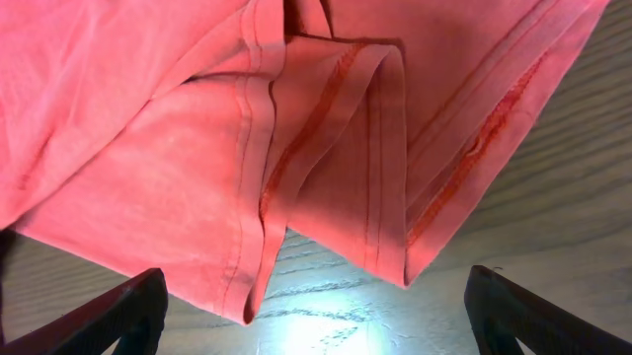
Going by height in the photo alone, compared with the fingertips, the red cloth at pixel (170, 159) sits higher.
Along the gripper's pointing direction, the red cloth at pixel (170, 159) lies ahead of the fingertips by 10 cm.
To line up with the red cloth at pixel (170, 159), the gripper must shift left.
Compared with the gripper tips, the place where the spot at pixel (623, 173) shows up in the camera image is higher.
